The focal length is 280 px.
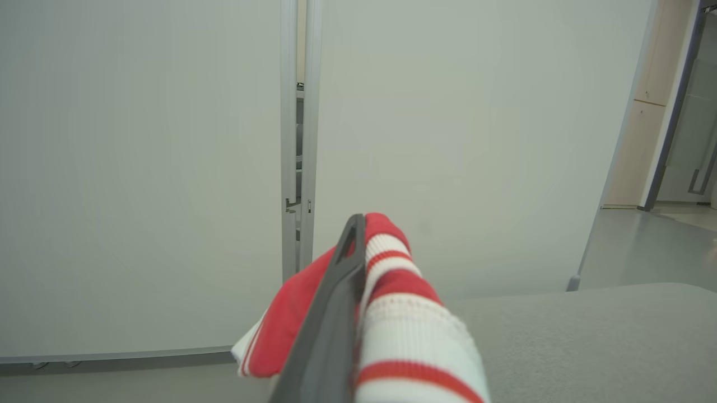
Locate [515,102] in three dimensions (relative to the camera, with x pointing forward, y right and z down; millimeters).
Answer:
(759, 440, -275)

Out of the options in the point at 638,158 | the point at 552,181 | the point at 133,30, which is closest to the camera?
the point at 133,30

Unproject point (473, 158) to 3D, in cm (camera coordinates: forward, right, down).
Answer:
(77.5, 32.6, -11.8)

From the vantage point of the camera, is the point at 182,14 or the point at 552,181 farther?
the point at 552,181

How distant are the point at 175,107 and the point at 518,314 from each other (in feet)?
2.69

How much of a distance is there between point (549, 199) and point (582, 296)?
0.38 m

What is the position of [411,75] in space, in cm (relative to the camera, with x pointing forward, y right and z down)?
(68.2, 13.5, -31.1)

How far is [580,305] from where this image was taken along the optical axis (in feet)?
1.79

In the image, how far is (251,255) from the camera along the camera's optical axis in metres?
0.71

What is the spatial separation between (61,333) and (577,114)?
154.7cm

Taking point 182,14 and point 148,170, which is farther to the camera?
point 148,170

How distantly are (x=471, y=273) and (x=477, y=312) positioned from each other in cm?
39.2

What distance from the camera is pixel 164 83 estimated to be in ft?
1.88

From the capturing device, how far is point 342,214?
2.411 ft

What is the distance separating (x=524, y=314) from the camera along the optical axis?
1.671 ft

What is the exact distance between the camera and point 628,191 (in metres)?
2.45

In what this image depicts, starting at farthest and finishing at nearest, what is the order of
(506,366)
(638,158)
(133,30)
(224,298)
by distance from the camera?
(638,158)
(224,298)
(133,30)
(506,366)

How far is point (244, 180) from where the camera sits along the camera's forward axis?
26.10 inches

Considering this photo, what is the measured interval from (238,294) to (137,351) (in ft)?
1.03

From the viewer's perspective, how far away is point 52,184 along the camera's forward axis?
57.2 centimetres

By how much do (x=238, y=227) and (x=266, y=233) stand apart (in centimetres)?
6.9

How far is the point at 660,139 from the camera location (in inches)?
92.59

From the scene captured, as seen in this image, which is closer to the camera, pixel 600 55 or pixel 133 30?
pixel 133 30
